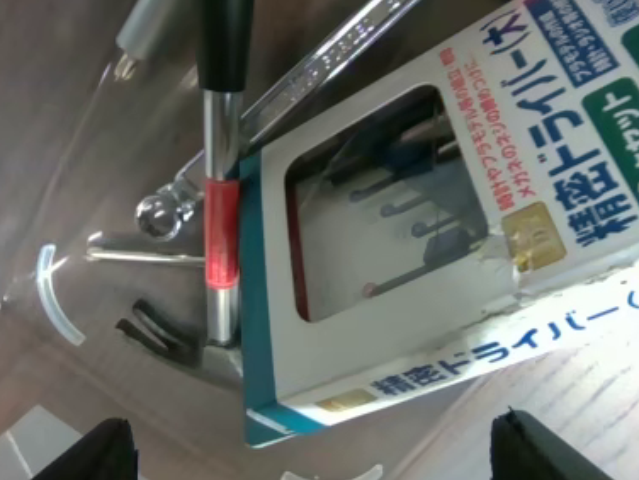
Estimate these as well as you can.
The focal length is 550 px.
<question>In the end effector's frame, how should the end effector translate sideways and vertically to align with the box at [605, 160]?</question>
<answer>right: 0.050 metres / up: 0.042 metres</answer>
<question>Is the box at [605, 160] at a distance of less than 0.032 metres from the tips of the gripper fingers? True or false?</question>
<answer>false</answer>
